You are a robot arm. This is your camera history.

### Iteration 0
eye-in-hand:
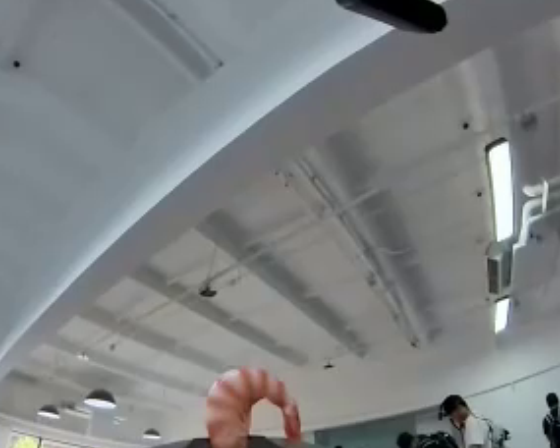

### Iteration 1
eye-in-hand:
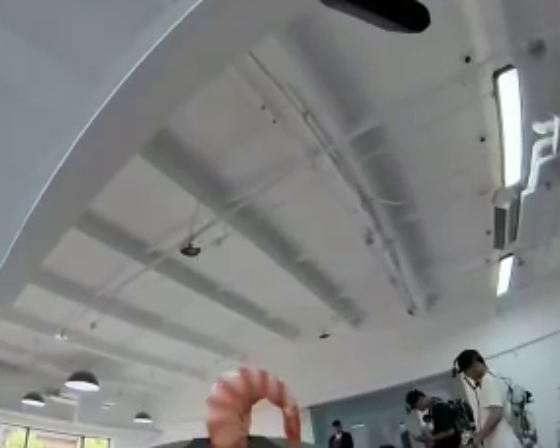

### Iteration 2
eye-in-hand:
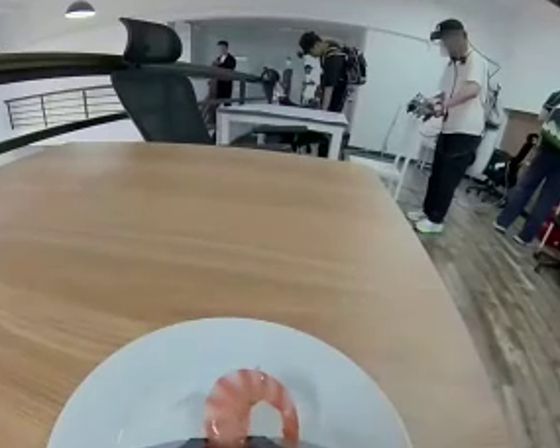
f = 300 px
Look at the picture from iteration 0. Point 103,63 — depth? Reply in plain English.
Relative to the camera, point 103,63 sits at a depth of 6.7 feet.
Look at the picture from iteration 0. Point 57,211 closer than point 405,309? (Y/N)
Y
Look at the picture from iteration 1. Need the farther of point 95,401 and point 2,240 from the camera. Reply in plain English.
Depth comparison of point 95,401 and point 2,240: the farther is point 95,401.
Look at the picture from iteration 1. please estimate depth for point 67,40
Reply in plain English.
Along the camera's viewing axis, point 67,40 is 6.0 feet out.
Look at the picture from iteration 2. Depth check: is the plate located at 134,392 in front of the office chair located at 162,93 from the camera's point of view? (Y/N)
Y
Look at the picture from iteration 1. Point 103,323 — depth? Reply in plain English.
Point 103,323 lies at roughly 14.6 feet from the camera.
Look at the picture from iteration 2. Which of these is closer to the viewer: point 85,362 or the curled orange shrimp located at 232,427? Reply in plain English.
Of the two, point 85,362 and the curled orange shrimp located at 232,427, the one nearest the camera is the curled orange shrimp located at 232,427.
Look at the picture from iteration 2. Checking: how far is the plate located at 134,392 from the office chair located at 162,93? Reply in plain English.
The estimated distance from the office chair located at 162,93 to the plate located at 134,392 is 4.0 feet.
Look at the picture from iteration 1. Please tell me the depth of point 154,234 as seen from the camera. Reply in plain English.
Looking through the camera, point 154,234 is about 11.5 feet away.
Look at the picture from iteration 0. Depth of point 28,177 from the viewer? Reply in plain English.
The distance between the lens and point 28,177 is 8.3 feet.
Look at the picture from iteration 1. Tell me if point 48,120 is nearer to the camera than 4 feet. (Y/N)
N
